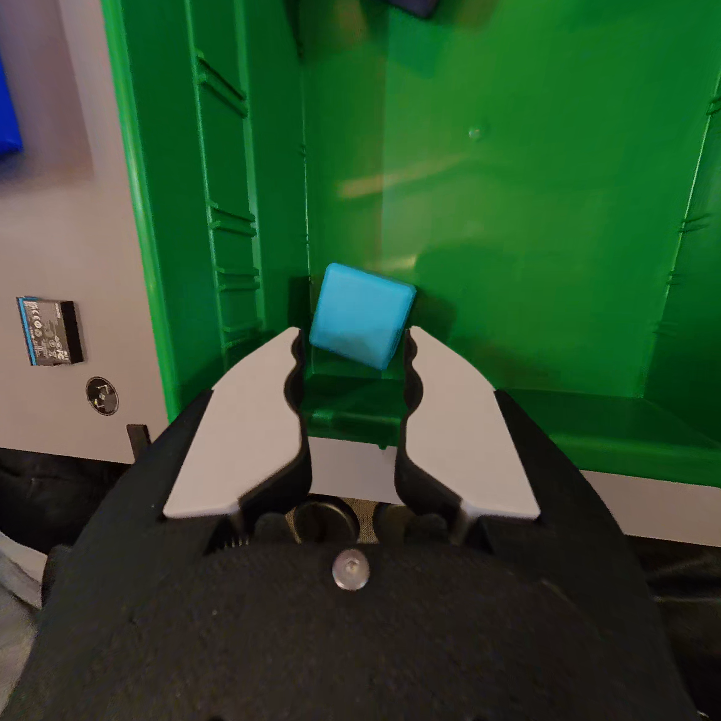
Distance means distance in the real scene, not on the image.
Q1. What is the Euclidean distance between point (123, 320) and point (595, 474)?
A1. 13.3 in

Q2. What's the distance to point (139, 694) from the camera position?
A2. 1.5 in

Q3. Roughly how far is point (139, 694) from point (635, 491) in the actual scene?
A3. 9.2 in

Q4. Please give distance of point (565, 471) from point (256, 448).
A4. 2.8 in

Q5. Is it point (635, 491) or point (497, 3) that's farther from the camera?
A5. point (635, 491)

Q6. please estimate depth for point (256, 448)
A6. 2.9 in

